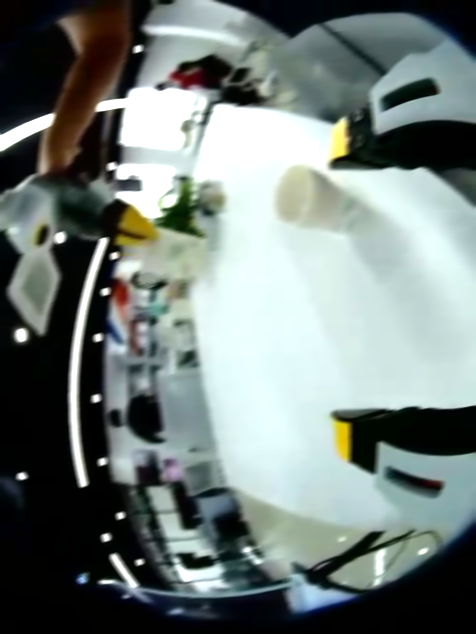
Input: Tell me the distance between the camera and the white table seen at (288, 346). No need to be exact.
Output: 16 inches.
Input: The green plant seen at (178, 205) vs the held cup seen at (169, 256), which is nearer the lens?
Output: The held cup.
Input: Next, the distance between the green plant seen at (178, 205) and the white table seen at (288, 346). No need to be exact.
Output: 28 inches.
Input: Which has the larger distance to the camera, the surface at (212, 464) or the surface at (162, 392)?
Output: The surface at (212, 464).
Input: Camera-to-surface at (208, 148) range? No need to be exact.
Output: 50 inches.
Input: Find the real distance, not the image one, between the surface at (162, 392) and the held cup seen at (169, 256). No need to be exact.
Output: 42 inches.
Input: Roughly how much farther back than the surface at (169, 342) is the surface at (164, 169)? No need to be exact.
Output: 70 inches.
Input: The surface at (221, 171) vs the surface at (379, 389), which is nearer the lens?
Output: The surface at (379, 389).
